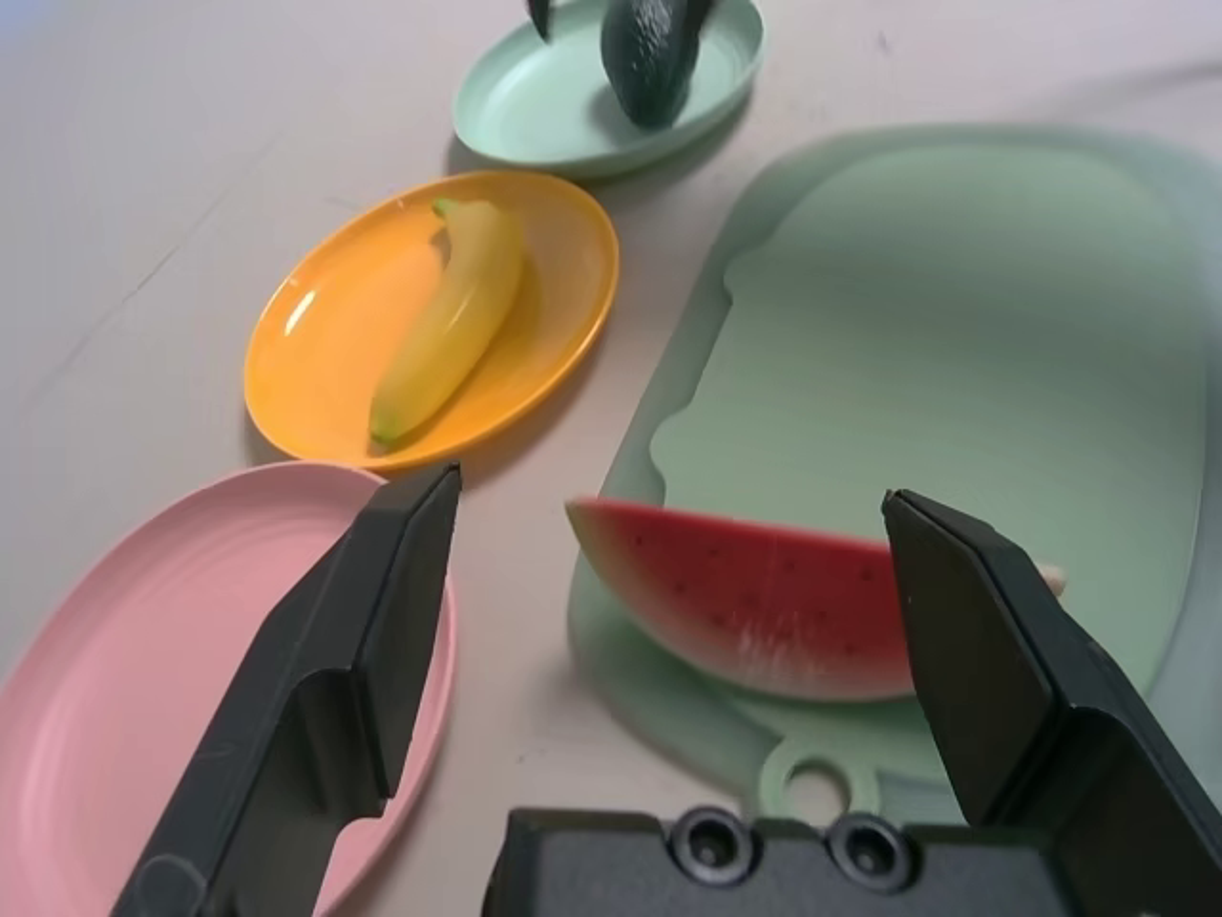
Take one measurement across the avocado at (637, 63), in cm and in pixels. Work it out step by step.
Real size ~ 4.8 cm
Edges: (604, 63), (694, 63)
Size in pixels = 694 - 604 = 90 px
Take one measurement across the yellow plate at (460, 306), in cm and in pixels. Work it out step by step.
Real size ~ 19.6 cm
Edges: (251, 411), (613, 230)
Size in pixels = sqrt((613 - 251)**2 + (411 - 230)**2) = 405 px
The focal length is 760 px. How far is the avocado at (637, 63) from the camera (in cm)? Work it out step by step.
Distance from the camera = focal length * real size / size in pixels = 760 * 4.8 / 90 = 40.5 cm
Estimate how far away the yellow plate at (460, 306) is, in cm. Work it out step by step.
Distance from the camera = focal length * real size / size in pixels = 760 * 19.6 / 405 = 36.8 cm
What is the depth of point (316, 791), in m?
0.081
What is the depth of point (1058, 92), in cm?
35.9
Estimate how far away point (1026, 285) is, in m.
0.301
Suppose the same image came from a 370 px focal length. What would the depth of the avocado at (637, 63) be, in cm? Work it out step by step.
Distance from the camera = focal length * real size / size in pixels = 370 * 4.8 / 90 = 19.7 cm
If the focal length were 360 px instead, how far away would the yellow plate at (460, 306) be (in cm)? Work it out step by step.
Distance from the camera = focal length * real size / size in pixels = 360 * 19.6 / 405 = 17.4 cm
